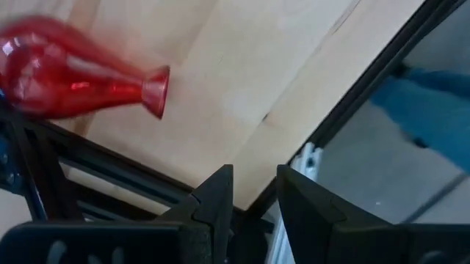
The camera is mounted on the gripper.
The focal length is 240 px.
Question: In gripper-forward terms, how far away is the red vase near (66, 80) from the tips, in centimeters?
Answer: I'd say 6.9 centimeters.

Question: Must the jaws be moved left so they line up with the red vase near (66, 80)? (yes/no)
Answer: yes

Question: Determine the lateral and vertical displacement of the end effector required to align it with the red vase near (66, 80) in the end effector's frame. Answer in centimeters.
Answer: Move 12.8 centimeters to the left and 3.5 centimeters up.

